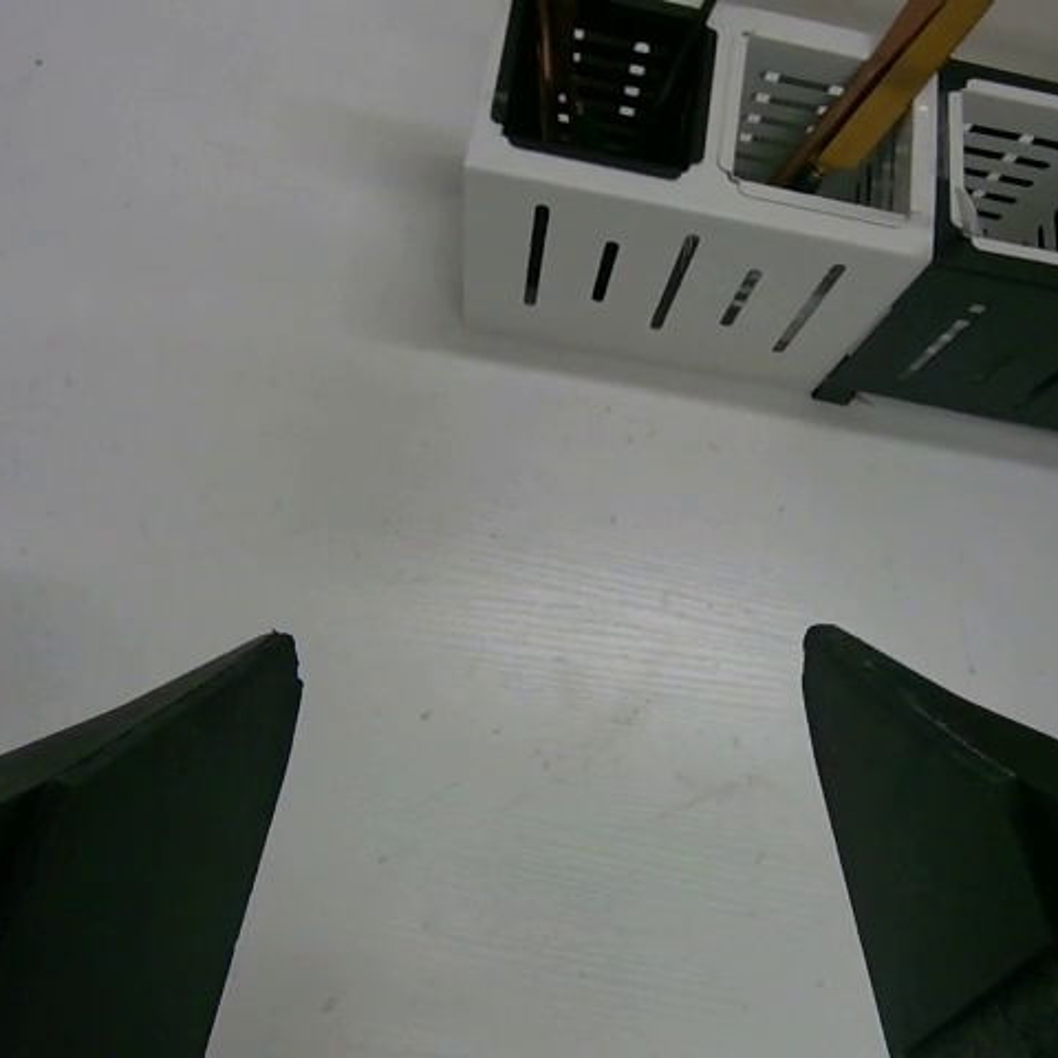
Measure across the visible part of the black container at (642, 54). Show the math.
Physical size ≈ 8.2 cm
Edge pixels: (503, 60), (707, 97)
Size in the image = √((707 - 503)² + (97 - 60)²) = 207 px
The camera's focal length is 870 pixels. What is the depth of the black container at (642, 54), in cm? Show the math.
Depth = focal length · physical size / size in the image = 870 · 8.2 / 207 = 34.5 cm
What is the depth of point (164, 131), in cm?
45.8
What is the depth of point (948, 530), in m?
0.453
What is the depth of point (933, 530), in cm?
45.2
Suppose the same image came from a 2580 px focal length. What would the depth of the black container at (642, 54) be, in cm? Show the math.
Depth = focal length · physical size / size in the image = 2580 · 8.2 / 207 = 102.2 cm
